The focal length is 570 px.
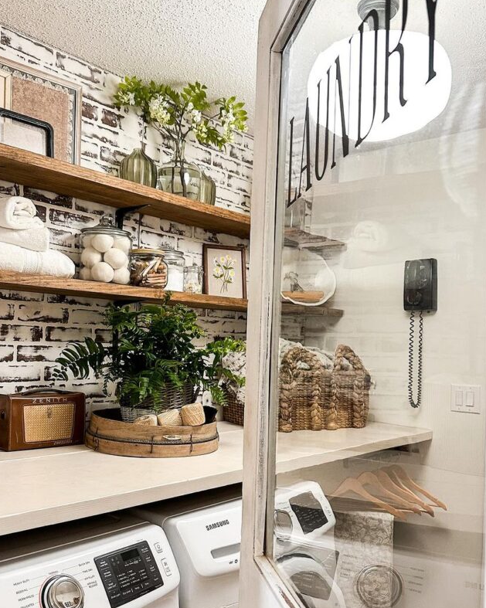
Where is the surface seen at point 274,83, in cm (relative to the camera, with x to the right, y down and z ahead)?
(5, -35, 93)

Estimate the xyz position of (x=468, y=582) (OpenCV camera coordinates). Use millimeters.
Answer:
(152, 188, 379)

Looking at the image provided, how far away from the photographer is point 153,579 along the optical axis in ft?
4.40

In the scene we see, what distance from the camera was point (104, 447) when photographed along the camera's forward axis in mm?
1844

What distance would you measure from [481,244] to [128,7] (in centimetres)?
180

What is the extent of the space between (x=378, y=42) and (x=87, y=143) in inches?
71.6

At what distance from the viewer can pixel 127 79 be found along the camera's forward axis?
7.47ft

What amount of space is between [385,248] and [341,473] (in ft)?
0.88

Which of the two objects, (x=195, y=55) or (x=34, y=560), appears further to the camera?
(x=195, y=55)

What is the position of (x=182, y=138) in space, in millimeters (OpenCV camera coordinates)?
(-259, -704, 2447)

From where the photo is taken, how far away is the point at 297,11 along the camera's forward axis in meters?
0.83

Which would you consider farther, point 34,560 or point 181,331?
point 181,331

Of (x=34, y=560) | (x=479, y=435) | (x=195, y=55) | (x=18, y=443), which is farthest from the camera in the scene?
(x=195, y=55)

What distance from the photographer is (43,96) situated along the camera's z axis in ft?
6.71

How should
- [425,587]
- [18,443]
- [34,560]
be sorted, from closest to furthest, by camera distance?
[425,587] → [34,560] → [18,443]

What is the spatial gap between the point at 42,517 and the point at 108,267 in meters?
0.99

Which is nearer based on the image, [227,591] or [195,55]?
[227,591]

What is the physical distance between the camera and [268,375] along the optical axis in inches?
34.4

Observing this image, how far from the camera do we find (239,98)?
2556mm

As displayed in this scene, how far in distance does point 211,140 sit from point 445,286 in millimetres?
2214

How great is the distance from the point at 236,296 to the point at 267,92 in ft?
5.88

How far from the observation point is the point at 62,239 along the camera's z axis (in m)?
2.12

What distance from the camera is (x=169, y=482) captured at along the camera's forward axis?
149cm
